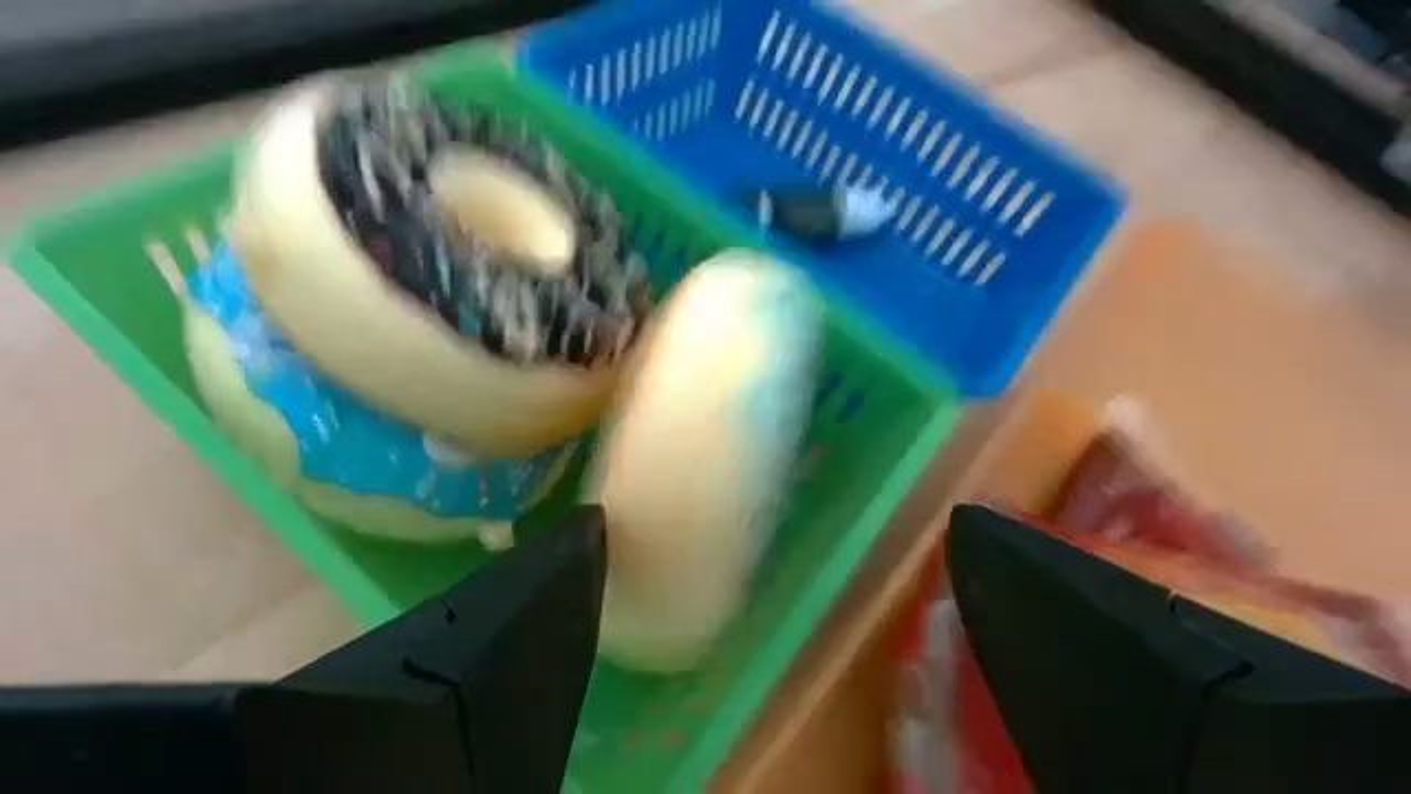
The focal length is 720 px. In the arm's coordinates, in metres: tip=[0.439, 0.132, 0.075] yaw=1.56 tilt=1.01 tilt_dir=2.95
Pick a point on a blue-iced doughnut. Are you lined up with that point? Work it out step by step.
Blue-iced doughnut: at (331, 431)
Spot straight below the gripper: (770, 538)
Error right in the image: about -0.072 m
Error up in the image: about 0.019 m
Image right, in the arm's axes = (cos(yaw), sin(yaw)) = (cos(1.56), sin(1.56)) = (0.011, 1.000)
Image up, in the arm's axes = (-sin(yaw), cos(yaw)) = (-1.000, 0.011)
Move = error right * image right + error up * image up = -0.072 * (0.011, 1.000) + 0.019 * (-1.000, 0.011) = (-0.020, -0.072) m
New position = tip + move = (0.439, 0.132) + (-0.020, -0.072) = (0.419, 0.060) m
Distance to move = sqrt((-0.020)^2 + (-0.072)^2) = 0.075 m
Lined up (within 0.02 m)? 0.075 >= 0.02, so no
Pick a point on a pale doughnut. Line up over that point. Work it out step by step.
Pale doughnut: at (695, 453)
Spot straight below the gripper: (770, 538)
Error right in the image: about -0.014 m
Error up in the image: about 0.008 m
Image right, in the arm's axes = (cos(yaw), sin(yaw)) = (cos(1.56), sin(1.56)) = (0.011, 1.000)
Image up, in the arm's axes = (-sin(yaw), cos(yaw)) = (-1.000, 0.011)
Move = error right * image right + error up * image up = -0.014 * (0.011, 1.000) + 0.008 * (-1.000, 0.011) = (-0.008, -0.014) m
New position = tip + move = (0.439, 0.132) + (-0.008, -0.014) = (0.431, 0.118) m
Distance to move = sqrt((-0.008)^2 + (-0.014)^2) = 0.016 m
Lined up already (within 0.02 m)? 0.016 < 0.02, so yes
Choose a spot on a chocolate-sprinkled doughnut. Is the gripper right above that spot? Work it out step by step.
Chocolate-sprinkled doughnut: at (453, 254)
Spot straight below the gripper: (770, 538)
Error right in the image: about -0.055 m
Error up in the image: about 0.039 m
Image right, in the arm's axes = (cos(yaw), sin(yaw)) = (cos(1.56), sin(1.56)) = (0.011, 1.000)
Image up, in the arm's axes = (-sin(yaw), cos(yaw)) = (-1.000, 0.011)
Move = error right * image right + error up * image up = -0.055 * (0.011, 1.000) + 0.039 * (-1.000, 0.011) = (-0.040, -0.055) m
New position = tip + move = (0.439, 0.132) + (-0.040, -0.055) = (0.399, 0.077) m
Distance to move = sqrt((-0.040)^2 + (-0.055)^2) = 0.068 m
Lined up (within 0.02 m)? 0.068 >= 0.02, so no
